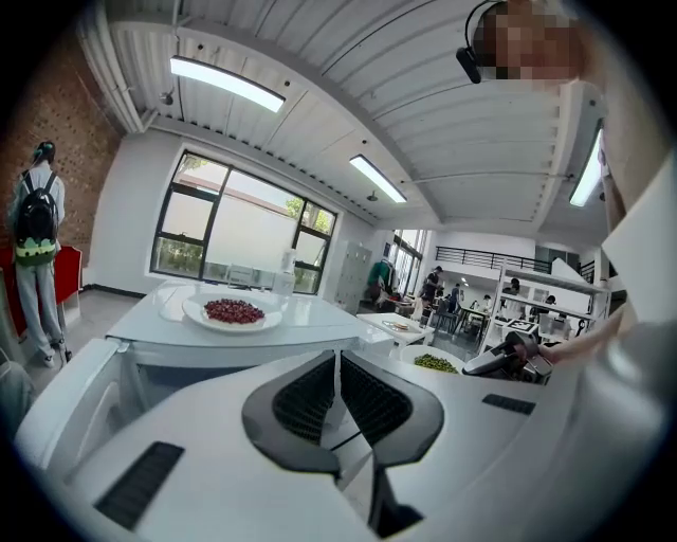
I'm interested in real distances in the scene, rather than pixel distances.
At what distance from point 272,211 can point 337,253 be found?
1.728 m

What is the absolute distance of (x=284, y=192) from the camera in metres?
3.182

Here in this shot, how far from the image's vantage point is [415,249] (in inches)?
207.06

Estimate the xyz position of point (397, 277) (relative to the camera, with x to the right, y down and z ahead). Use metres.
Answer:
(1.920, 0.142, 4.983)

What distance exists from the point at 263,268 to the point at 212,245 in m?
1.123

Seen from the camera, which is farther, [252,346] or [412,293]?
[412,293]

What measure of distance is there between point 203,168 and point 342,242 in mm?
3223

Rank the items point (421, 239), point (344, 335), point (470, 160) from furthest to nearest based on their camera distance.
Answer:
1. point (421, 239)
2. point (470, 160)
3. point (344, 335)

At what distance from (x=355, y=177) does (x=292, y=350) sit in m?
3.256

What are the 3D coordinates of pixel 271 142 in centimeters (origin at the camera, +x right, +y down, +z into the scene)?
(-110.1, -218.7, 212.1)

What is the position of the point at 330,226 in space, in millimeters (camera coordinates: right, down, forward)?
(-182, -1236, 4067)

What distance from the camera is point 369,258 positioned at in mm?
4149

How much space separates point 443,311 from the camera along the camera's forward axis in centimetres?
408.6

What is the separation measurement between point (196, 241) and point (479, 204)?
5.120 metres

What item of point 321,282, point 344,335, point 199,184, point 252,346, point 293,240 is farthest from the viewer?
point 321,282

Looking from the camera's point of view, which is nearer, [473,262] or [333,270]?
[333,270]

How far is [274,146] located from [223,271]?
2.456 meters

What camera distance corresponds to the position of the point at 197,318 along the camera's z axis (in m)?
0.163

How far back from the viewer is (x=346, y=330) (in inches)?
12.12

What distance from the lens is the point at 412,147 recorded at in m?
1.682

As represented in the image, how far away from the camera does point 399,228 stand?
3.935m

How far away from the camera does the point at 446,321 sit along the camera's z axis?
402.8 cm

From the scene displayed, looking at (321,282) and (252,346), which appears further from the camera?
(321,282)
